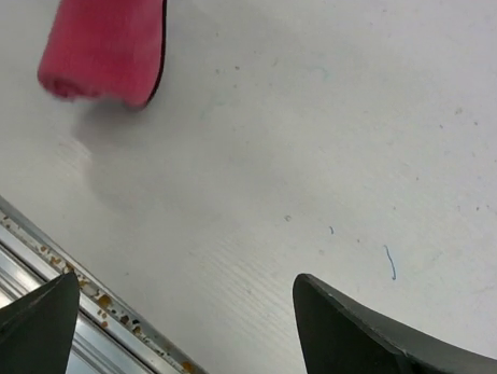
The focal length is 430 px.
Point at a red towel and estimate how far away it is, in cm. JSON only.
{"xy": [105, 44], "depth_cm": 22.7}
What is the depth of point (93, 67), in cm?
22.8
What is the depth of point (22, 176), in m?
0.293
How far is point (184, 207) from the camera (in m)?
0.291
